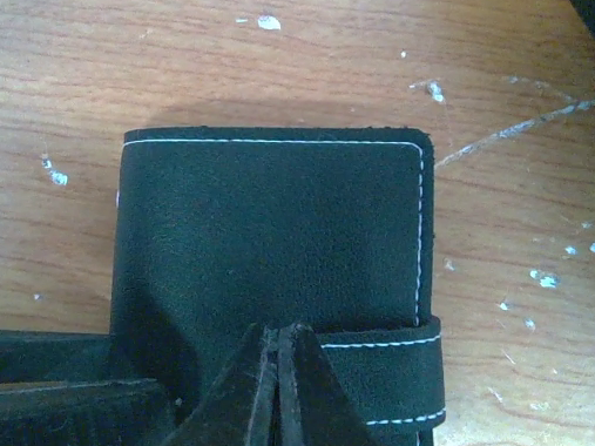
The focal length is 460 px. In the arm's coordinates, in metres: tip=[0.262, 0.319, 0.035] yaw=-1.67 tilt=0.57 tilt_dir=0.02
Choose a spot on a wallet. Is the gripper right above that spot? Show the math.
Wallet: at (270, 227)
Spot straight below the gripper: (291, 318)
Gap right in the picture ≈ -0.003 m
Gap up in the picture ≈ 0.025 m
Picture right, in the arm's axes = (cos(yaw), sin(yaw)) = (cos(-1.67), sin(-1.67)) = (-0.099, -0.995)
Picture up, in the arm's axes = (-sin(yaw), cos(yaw)) = (0.995, -0.099)
Move = gap right * picture right + gap up * picture up = -0.003 * (-0.099, -0.995) + 0.025 * (0.995, -0.099) = (0.025, 0.001) m
New position = tip + move = (0.262, 0.319) + (0.025, 0.001) = (0.287, 0.320) m
Distance to move = sqrt(0.025^2 + 0.001^2) = 0.025 m
Lined up (within 0.02 m)? 0.025 >= 0.02, so no
